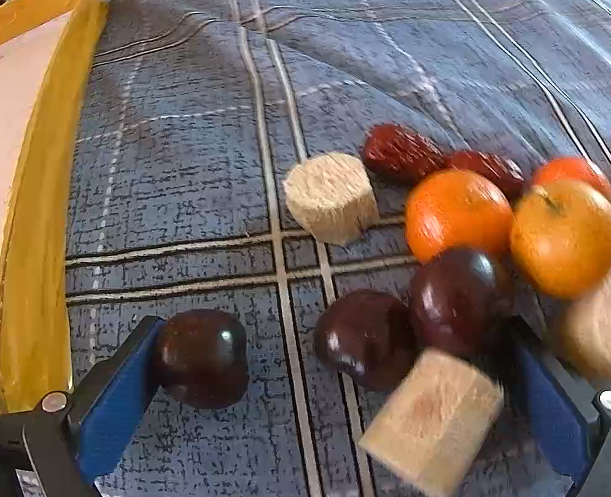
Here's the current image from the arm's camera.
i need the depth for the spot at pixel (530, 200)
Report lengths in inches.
Somewhere near 3.6in.
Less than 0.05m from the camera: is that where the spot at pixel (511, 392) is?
no
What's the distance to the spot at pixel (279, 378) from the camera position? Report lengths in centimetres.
10.8cm, roughly.
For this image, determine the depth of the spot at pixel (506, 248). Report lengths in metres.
I'd say 0.101m.
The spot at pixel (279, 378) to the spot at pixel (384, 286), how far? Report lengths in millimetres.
They're about 44mm apart.
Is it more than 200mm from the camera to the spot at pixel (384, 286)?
no
